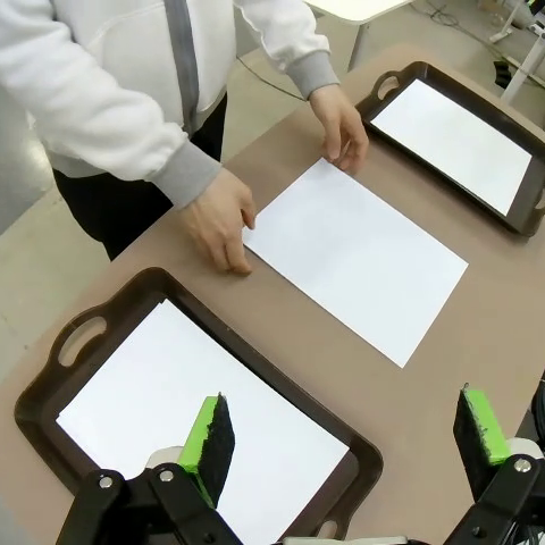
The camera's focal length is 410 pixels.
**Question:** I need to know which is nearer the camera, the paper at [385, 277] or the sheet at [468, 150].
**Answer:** The paper.

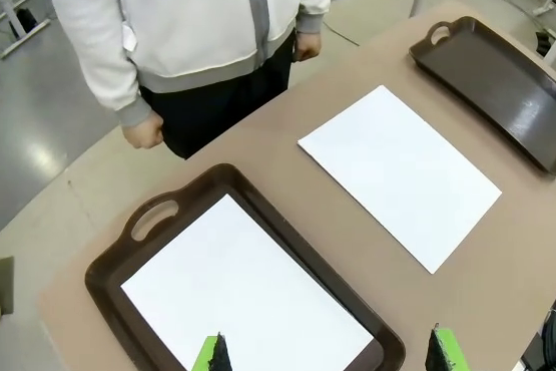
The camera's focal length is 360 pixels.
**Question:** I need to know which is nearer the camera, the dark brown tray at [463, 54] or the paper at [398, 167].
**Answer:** The paper.

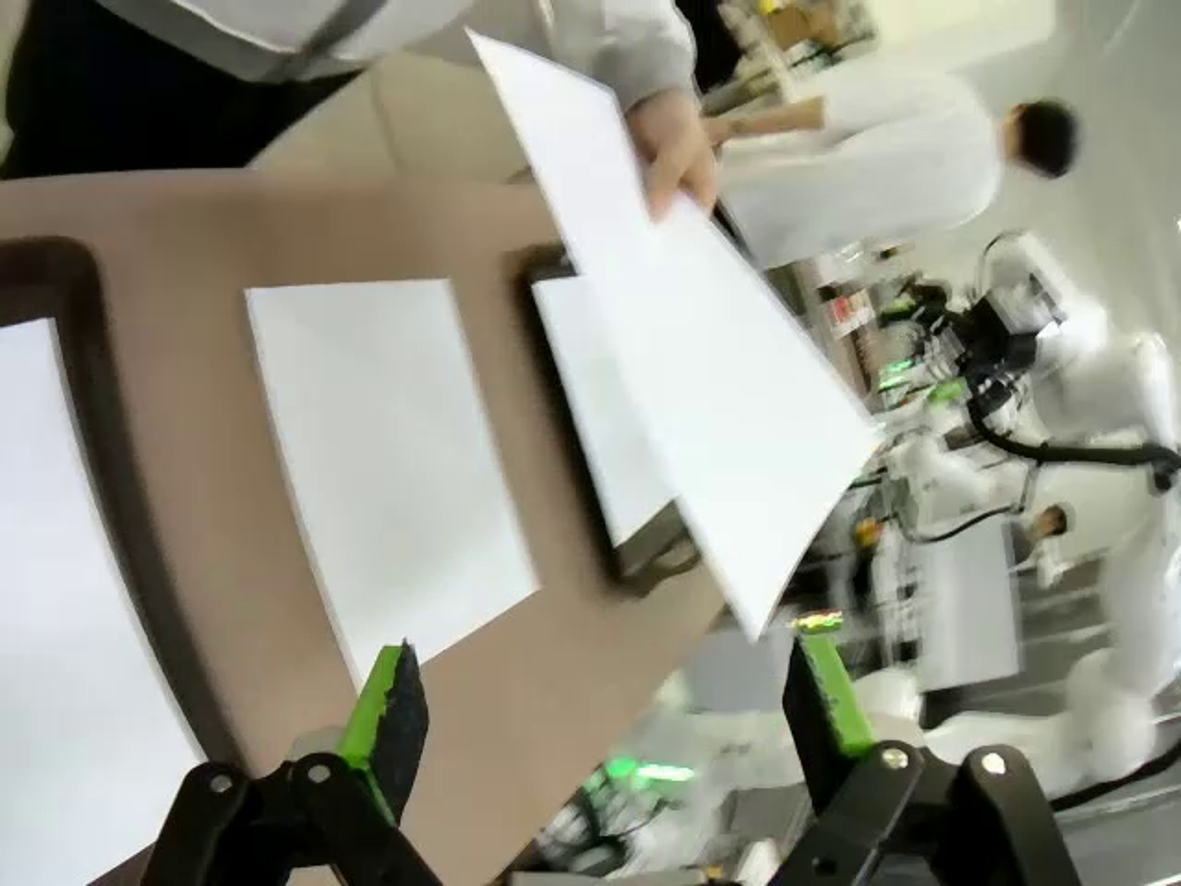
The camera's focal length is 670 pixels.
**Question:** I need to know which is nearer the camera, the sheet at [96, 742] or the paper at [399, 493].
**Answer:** The sheet.

